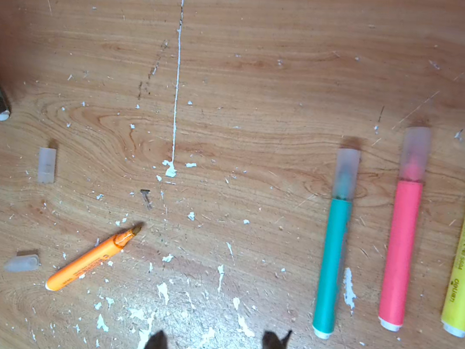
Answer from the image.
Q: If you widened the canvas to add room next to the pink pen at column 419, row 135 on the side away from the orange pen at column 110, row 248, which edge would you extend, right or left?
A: Right
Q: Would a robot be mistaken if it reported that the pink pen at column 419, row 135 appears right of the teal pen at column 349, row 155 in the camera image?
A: No
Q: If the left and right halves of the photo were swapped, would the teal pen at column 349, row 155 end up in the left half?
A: Yes
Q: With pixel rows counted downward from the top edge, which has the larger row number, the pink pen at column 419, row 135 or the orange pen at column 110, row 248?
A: The orange pen
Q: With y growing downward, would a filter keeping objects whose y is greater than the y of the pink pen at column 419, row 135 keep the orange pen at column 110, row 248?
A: Yes
